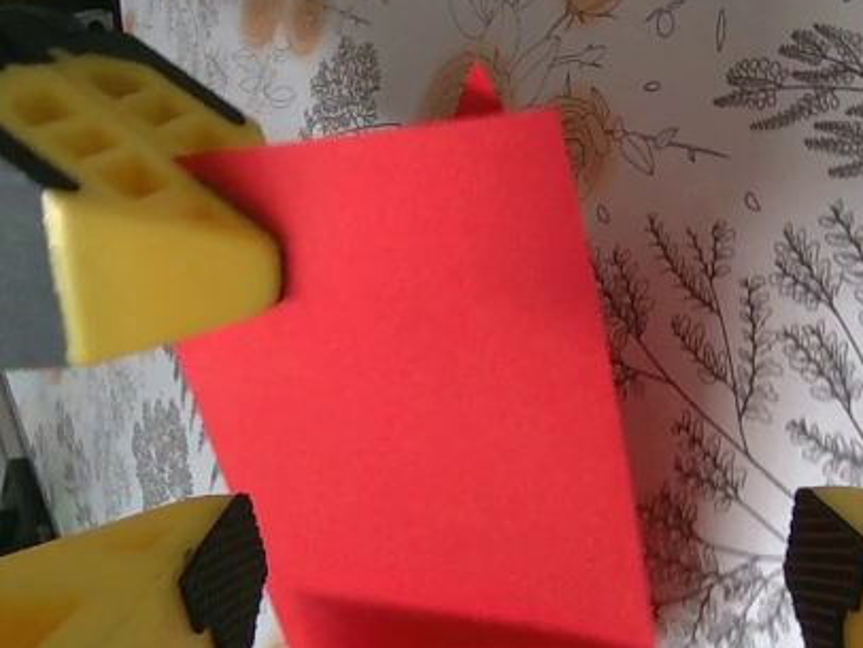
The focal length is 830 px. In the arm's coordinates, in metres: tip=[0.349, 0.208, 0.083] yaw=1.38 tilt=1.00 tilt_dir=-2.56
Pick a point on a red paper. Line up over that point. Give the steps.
Red paper: pixel (413, 417)
Going straight down, the gripper lands at: (833, 477)
Error right in the image ~ -0.057 m
Error up in the image ~ 0.010 m
Image right, in the arm's axes = (cos(yaw), sin(yaw)) = (cos(1.38), sin(1.38)) = (0.190, 0.982)
Image up, in the arm's axes = (-sin(yaw), cos(yaw)) = (-0.982, 0.190)
Move = error right * image right + error up * image up = -0.057 * (0.190, 0.982) + 0.010 * (-0.982, 0.190) = (-0.021, -0.054) m
Goal = tip + move = (0.349, 0.208) + (-0.021, -0.054) = (0.328, 0.154) m
Distance to move = sqrt((-0.021)**2 + (-0.054)**2) = 0.058 m
Lined up already (within 0.02 m)? 0.058 >= 0.02, so no
